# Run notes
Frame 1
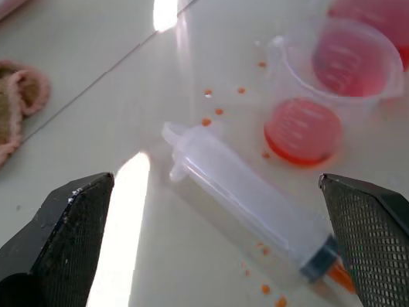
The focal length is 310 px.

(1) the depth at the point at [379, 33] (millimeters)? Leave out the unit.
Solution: 215
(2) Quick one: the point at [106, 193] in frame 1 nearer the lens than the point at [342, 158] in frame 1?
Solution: yes
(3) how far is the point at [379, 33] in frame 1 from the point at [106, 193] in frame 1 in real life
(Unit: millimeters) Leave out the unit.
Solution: 217
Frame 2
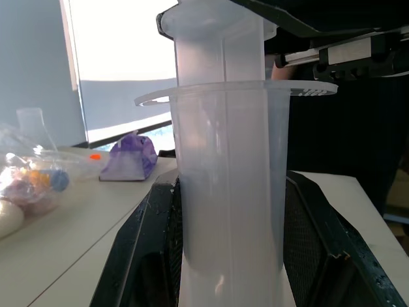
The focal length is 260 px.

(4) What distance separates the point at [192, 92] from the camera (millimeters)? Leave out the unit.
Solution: 72
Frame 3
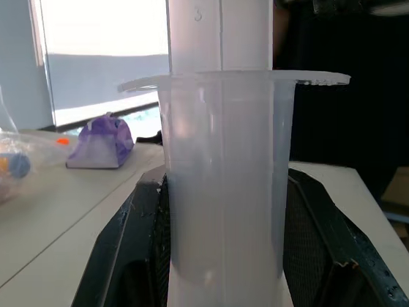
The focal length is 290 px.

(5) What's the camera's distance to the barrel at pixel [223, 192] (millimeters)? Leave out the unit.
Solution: 75
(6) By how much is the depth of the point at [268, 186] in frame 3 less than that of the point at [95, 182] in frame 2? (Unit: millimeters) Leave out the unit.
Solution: 445
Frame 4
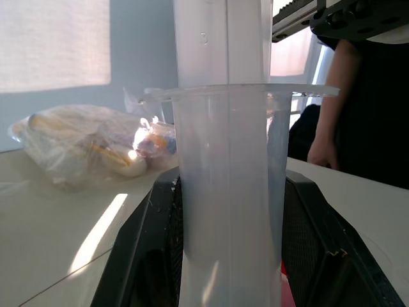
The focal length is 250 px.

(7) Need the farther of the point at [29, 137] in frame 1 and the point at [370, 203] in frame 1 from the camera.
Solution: point at [29, 137] in frame 1
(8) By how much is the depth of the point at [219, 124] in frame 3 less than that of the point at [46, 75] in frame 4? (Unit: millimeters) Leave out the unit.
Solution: 661
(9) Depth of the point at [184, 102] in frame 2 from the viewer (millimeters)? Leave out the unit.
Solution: 74
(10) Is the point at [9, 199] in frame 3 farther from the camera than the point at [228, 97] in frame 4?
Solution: yes
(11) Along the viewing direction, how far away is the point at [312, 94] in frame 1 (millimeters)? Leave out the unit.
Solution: 195
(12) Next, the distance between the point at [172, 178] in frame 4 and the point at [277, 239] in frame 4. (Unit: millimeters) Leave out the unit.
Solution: 40
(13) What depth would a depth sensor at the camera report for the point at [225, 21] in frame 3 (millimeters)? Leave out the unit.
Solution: 73
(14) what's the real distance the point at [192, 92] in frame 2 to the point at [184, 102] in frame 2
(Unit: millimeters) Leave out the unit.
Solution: 4
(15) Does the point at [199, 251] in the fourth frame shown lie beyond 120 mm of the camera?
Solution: no
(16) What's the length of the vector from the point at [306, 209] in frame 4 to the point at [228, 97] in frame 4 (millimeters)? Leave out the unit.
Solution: 37
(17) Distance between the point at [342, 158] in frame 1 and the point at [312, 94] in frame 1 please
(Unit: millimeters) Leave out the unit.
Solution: 96
